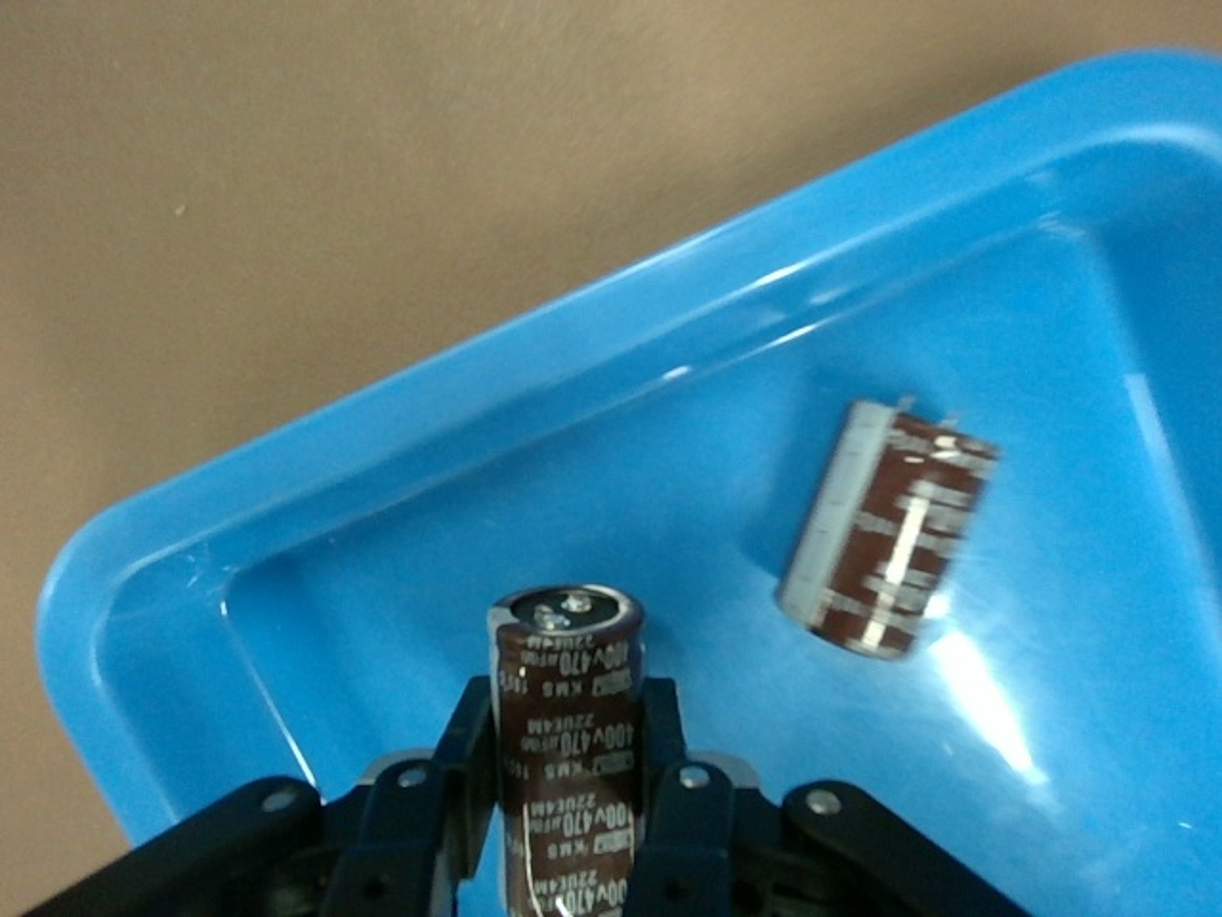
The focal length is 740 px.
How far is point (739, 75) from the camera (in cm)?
15.3
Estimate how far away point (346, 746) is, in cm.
18.4
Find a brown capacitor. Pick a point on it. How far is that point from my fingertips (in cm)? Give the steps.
Where the fingertips would meet: pixel (570, 746), depth ≈ 16.4 cm
Brown capacitor: pixel (568, 660), depth ≈ 12.9 cm
Forward = object depth - fingertip depth = 12.9 - 16.4 = -3.5 cm
Right of the fingertips ≈ 0.2 cm
Down from the fingertips ≈ -2.8 cm
Total distance = √(forward² + right² + down²) = √((-3.5)² + 0.2² + (-2.8)²) = 4.5 cm
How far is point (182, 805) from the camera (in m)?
0.16
